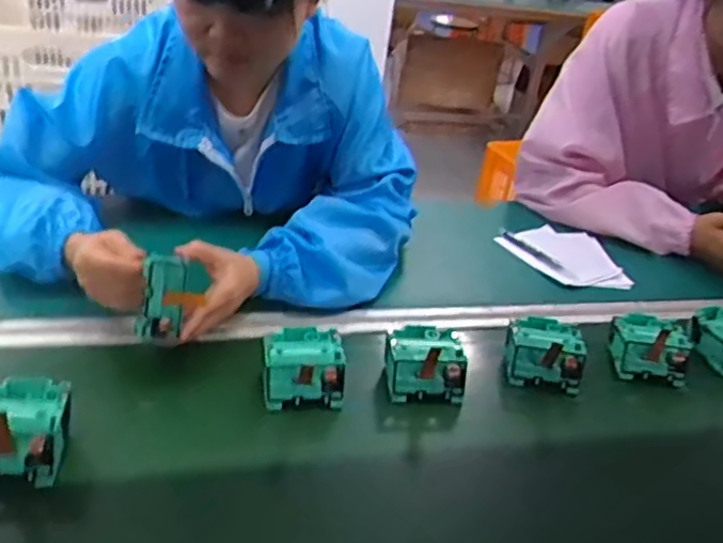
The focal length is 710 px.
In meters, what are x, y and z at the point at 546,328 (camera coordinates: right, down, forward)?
(0.191, 0.059, 0.731)

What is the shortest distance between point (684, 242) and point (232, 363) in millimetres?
625

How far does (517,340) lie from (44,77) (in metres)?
1.115

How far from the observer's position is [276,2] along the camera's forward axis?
64.4 cm

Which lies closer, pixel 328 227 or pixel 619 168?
pixel 328 227

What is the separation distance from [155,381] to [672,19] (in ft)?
2.583

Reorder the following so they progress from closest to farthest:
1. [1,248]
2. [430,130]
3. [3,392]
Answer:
[3,392]
[1,248]
[430,130]

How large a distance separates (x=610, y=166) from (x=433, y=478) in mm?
605

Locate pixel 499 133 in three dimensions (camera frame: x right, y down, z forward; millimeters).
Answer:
(554, -556, 2850)

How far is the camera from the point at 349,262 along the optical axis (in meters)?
0.779

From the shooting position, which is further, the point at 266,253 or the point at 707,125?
the point at 707,125

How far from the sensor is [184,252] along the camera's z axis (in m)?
0.685

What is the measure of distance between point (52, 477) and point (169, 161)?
0.418m

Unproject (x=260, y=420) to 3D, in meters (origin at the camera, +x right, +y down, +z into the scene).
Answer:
(-0.091, 0.133, 0.635)

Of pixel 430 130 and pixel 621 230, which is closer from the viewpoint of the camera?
pixel 621 230

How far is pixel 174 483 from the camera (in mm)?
569

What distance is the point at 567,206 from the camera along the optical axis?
1.001 m

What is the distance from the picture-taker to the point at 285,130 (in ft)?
2.702

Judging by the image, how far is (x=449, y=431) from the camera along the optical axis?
2.129ft

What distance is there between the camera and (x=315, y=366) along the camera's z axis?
650mm

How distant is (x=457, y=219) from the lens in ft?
2.977

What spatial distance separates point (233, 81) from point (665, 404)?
1.839 feet

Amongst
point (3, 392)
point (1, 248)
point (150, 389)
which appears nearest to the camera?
point (3, 392)
